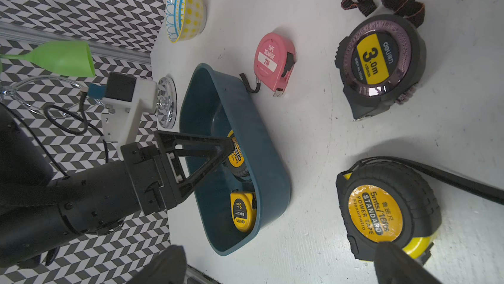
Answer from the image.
[request] Straight-line distance, gripper fingertips to the yellow label at <375, 213>?
[reply] 9.3 centimeters.
[request] Say how far the tool tip is from the small pink tape measure.
[reply] Around 19.4 centimeters to the small pink tape measure.
